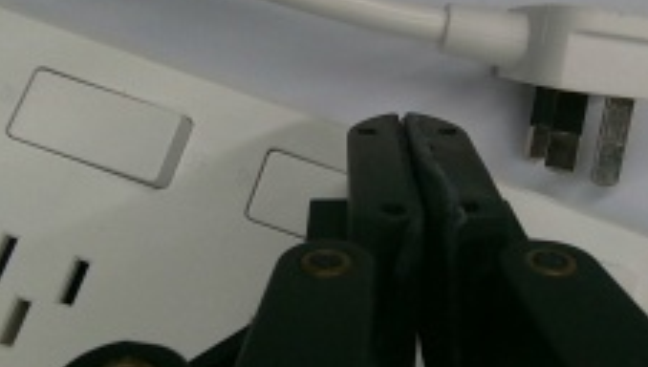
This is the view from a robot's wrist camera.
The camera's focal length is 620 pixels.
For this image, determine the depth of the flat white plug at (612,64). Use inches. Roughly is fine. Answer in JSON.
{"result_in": 5}
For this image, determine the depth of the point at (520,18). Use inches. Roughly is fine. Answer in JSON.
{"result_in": 5}
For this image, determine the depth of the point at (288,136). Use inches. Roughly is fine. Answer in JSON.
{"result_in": 5}
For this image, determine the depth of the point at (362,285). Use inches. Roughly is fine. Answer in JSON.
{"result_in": 3}
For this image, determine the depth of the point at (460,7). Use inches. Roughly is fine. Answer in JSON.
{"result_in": 5}
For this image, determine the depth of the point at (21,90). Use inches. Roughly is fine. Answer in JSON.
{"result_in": 4}
